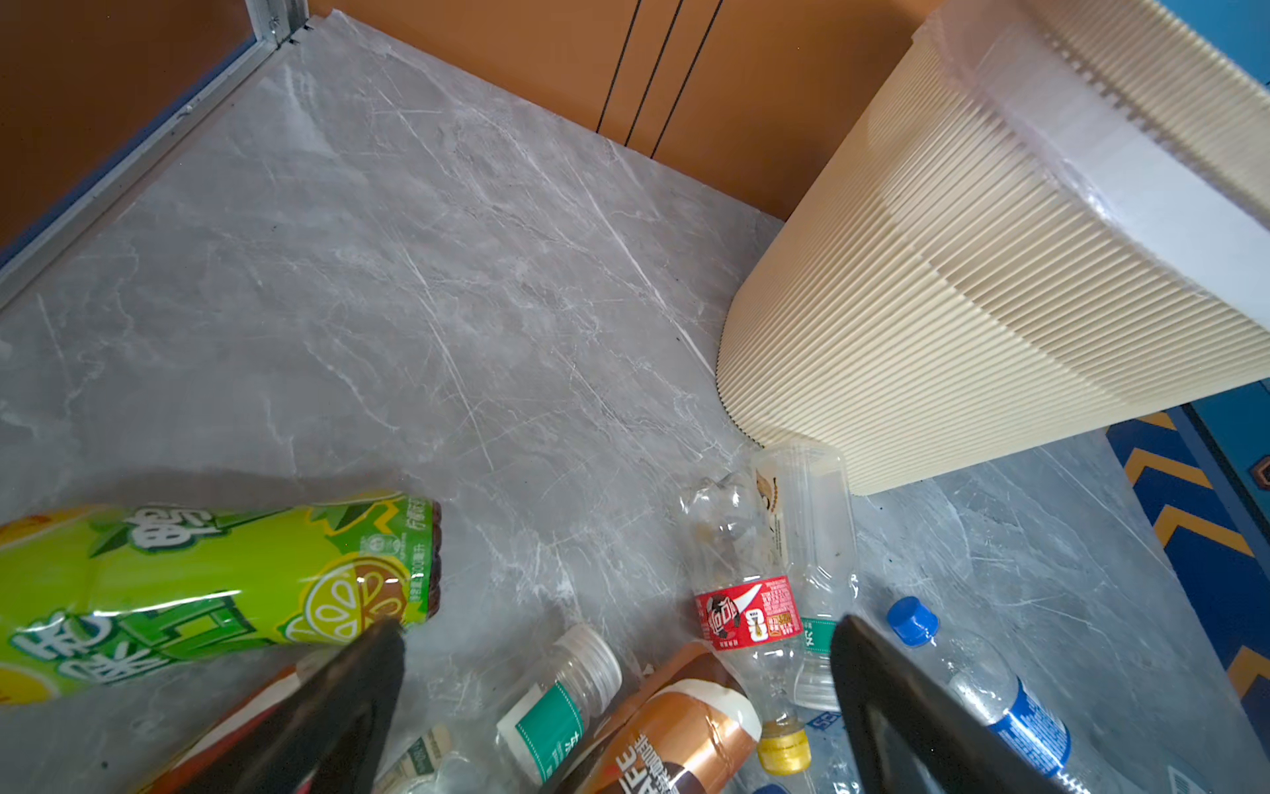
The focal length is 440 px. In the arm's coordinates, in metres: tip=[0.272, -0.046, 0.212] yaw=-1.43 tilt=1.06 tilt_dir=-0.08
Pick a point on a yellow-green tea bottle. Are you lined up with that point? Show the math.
Yellow-green tea bottle: at (206, 584)
Going straight down, the gripper lands at: (485, 674)
Offset right in the image ~ -0.122 m
Offset up in the image ~ 0.028 m
Image right, in the arm's axes = (cos(yaw), sin(yaw)) = (cos(-1.43), sin(-1.43)) = (0.140, -0.990)
Image up, in the arm's axes = (-sin(yaw), cos(yaw)) = (0.990, 0.140)
Move = offset right * image right + offset up * image up = -0.122 * (0.140, -0.990) + 0.028 * (0.990, 0.140) = (0.011, 0.125) m
Goal = tip + move = (0.272, -0.046) + (0.011, 0.125) = (0.283, 0.079) m
Length of the move = sqrt(0.011**2 + 0.125**2) = 0.125 m
Lined up (within 0.02 m)? 0.125 >= 0.02, so no
